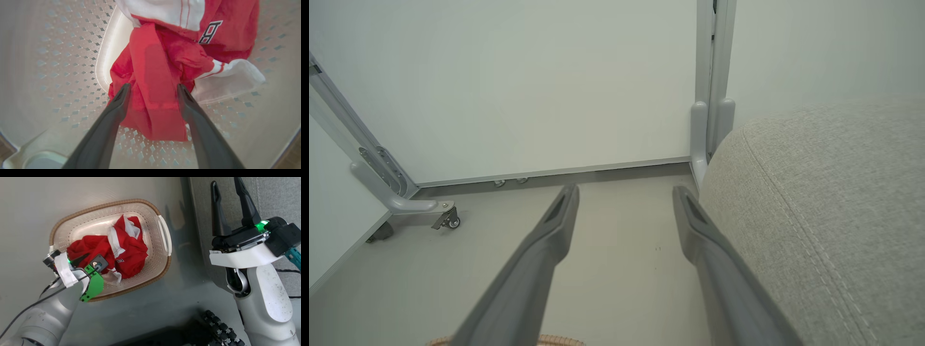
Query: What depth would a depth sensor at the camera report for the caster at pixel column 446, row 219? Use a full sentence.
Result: The estimated depth of the caster at pixel column 446, row 219 from the camera is 26.8 inches.
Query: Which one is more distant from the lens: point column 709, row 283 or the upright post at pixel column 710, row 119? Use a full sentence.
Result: Between point column 709, row 283 and the upright post at pixel column 710, row 119, the one lying at greater depth is the upright post at pixel column 710, row 119.
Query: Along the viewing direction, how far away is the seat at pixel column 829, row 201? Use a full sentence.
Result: From the look of it, the seat at pixel column 829, row 201 is 6.4 inches from the camera.
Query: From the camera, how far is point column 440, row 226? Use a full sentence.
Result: From the lens, point column 440, row 226 is about 28.7 inches away.
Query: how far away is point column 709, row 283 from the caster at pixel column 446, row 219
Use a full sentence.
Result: The caster at pixel column 446, row 219 and point column 709, row 283 sit about 31.9 inches from each other.
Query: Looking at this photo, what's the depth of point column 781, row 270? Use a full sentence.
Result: Relative to the camera, point column 781, row 270 sits at a depth of 6.3 inches.
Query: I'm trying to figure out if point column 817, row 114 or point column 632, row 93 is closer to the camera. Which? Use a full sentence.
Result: Looking at point column 817, row 114 and point column 632, row 93, what sits nearer the lens is point column 817, row 114.
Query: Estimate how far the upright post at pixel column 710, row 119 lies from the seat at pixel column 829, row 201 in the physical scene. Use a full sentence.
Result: The seat at pixel column 829, row 201 and the upright post at pixel column 710, row 119 are 18.4 inches apart.
